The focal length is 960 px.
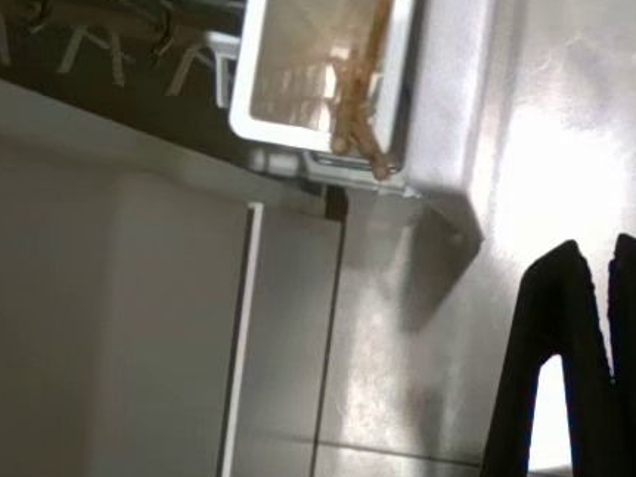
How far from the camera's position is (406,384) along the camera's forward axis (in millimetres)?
1063

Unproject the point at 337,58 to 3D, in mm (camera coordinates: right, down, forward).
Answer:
(11, -93, 519)

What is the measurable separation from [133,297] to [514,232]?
652 mm

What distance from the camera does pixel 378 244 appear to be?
105.5cm

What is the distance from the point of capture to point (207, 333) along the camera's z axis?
58.3cm

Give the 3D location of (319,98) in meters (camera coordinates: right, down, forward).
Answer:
(0.002, -0.071, 0.508)

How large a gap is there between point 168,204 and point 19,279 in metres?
0.144

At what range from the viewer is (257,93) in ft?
1.641

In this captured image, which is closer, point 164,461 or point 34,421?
point 34,421

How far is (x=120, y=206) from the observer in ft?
1.437

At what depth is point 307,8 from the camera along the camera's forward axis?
0.512 m

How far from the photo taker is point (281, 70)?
0.505 meters

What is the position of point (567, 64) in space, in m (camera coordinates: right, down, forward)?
(0.263, -0.187, 1.014)

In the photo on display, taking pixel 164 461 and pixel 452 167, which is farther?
pixel 164 461

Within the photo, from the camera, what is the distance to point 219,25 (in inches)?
23.36

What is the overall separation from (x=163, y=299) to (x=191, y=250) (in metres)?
0.044

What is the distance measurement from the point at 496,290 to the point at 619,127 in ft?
0.722

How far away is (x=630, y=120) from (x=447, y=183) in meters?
0.791

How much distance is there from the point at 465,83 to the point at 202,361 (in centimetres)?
33.2

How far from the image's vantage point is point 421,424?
1.061m
